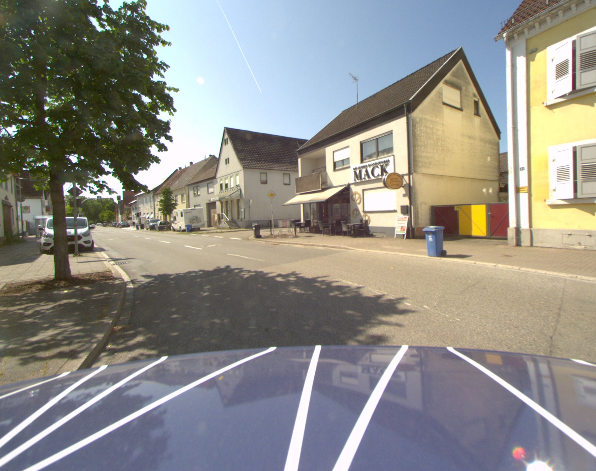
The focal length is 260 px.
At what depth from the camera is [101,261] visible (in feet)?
39.7

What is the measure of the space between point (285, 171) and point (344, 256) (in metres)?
23.2

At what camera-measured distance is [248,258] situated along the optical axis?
1093 centimetres

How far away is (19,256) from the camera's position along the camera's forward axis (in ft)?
49.1

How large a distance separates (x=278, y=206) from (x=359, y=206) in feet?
57.1

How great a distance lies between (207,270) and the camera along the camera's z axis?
895 centimetres

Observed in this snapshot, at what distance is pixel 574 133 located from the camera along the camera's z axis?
6.65 meters

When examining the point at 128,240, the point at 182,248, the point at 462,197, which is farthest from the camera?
the point at 128,240

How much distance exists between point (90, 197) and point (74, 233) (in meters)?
9.56

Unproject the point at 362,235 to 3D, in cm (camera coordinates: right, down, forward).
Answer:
(384, -4, 1490)

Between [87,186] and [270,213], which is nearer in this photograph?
[87,186]

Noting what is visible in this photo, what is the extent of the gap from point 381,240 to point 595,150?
840 cm

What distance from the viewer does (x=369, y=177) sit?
1384 centimetres

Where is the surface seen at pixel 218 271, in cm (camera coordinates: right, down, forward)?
(-252, 115, 861)

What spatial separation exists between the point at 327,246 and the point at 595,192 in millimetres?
9334

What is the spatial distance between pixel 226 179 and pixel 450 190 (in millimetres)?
26877

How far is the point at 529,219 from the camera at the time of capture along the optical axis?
7.83 m

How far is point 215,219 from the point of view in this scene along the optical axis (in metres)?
37.9

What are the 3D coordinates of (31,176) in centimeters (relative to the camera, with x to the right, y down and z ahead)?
(-631, -143, 658)

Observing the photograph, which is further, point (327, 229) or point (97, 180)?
point (327, 229)

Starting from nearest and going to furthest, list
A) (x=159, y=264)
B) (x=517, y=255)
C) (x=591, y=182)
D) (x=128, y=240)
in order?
(x=591, y=182)
(x=517, y=255)
(x=159, y=264)
(x=128, y=240)

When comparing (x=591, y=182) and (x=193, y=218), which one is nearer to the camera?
(x=591, y=182)

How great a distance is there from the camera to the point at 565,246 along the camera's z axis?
7127mm
